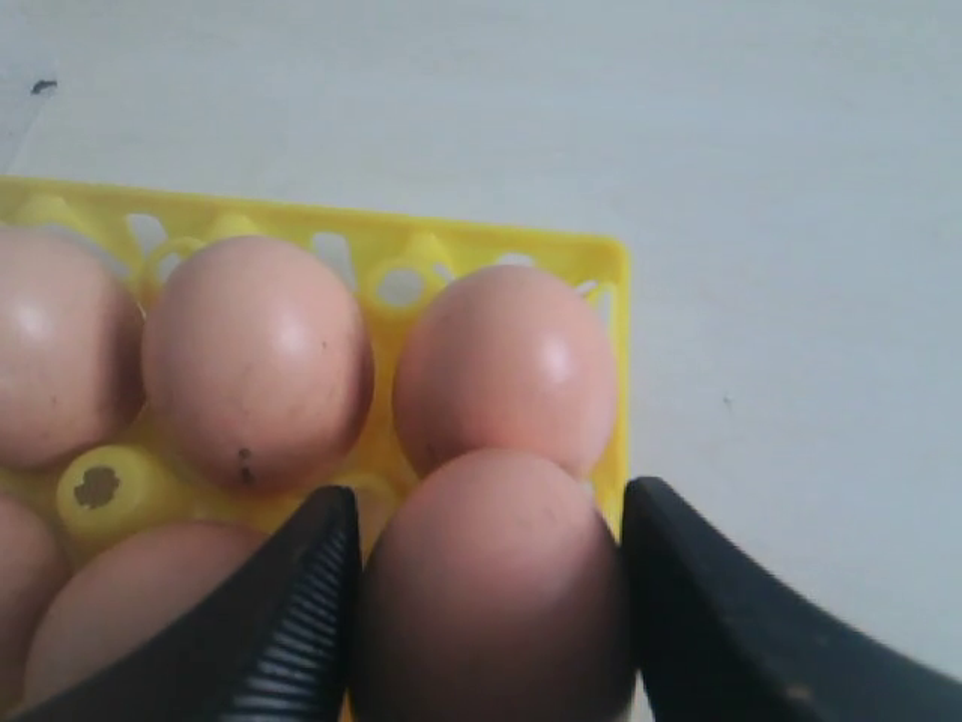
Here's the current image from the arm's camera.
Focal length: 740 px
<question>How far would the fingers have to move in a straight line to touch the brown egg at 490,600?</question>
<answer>27 mm</answer>
